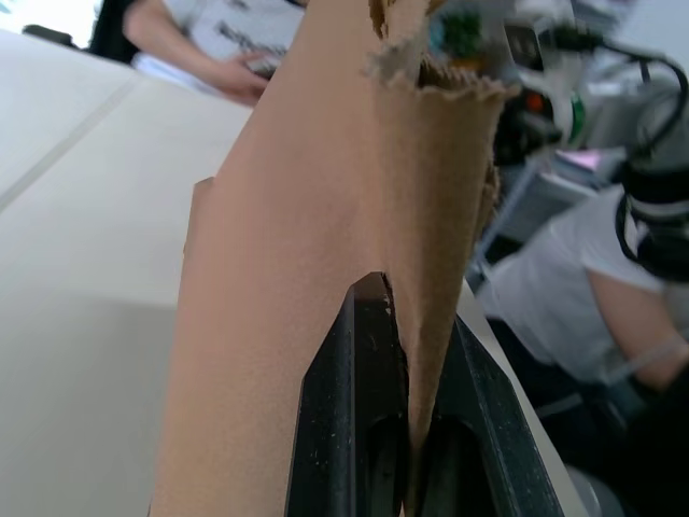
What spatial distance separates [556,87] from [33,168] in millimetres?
420

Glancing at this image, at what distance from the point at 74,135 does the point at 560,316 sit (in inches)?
34.34

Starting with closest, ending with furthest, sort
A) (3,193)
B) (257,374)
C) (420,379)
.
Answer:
(420,379)
(257,374)
(3,193)

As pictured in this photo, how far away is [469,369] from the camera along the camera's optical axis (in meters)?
0.07

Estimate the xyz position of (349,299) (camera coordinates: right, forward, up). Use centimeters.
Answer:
(0.1, 7.6, -0.7)

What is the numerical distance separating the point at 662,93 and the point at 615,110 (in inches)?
1.38

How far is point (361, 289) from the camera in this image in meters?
0.08

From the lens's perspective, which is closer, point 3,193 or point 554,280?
point 3,193

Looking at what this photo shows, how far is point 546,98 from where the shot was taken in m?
0.33

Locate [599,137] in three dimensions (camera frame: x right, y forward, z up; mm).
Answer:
(214, 351, 104)

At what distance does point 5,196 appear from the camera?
29.2 cm

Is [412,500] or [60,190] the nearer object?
[412,500]

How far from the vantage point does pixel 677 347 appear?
70.9 centimetres

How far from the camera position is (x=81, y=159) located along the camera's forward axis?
36.0cm

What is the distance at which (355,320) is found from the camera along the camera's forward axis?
70 mm

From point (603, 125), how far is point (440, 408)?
0.38 m

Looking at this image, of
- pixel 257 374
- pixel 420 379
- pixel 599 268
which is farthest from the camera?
pixel 599 268

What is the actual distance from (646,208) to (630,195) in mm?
18

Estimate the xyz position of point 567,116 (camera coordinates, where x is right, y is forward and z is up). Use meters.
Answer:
(0.180, 0.338, 0.117)

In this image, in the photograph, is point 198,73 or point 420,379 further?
point 198,73

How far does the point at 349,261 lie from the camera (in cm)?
10.0

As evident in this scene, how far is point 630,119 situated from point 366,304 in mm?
376

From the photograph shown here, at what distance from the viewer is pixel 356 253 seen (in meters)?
0.10
